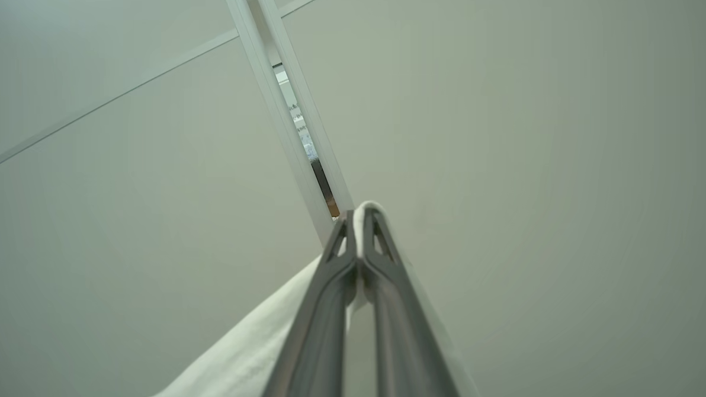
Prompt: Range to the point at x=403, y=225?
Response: Approx. 56cm

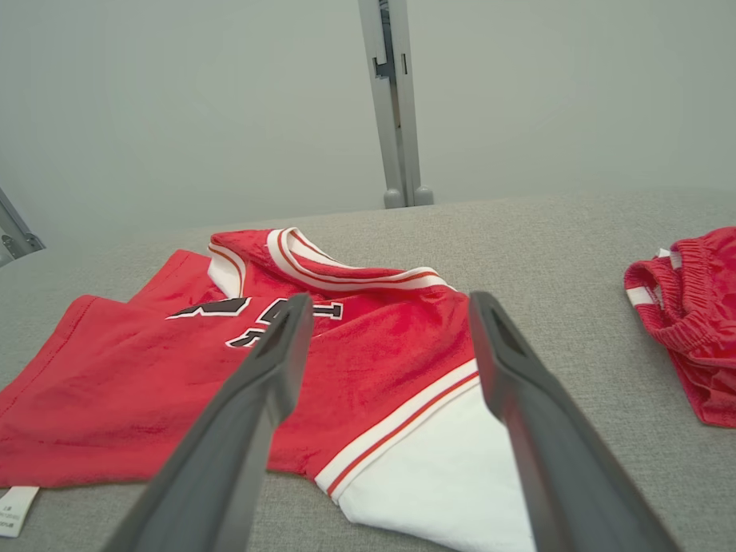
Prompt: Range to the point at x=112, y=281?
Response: Approx. 47cm

